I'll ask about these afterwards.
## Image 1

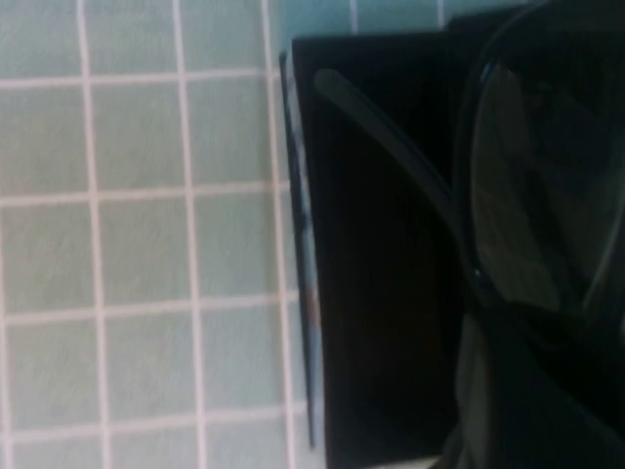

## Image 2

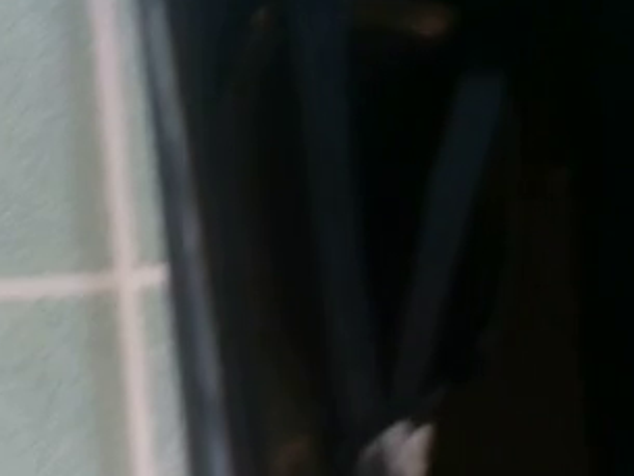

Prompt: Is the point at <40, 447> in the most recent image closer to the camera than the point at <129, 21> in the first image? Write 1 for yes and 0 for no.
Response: 1

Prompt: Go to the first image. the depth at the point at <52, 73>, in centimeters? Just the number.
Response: 27.9

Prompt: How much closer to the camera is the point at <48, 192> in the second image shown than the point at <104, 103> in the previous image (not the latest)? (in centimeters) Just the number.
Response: 8.0

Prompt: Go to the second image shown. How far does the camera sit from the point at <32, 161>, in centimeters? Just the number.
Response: 20.2

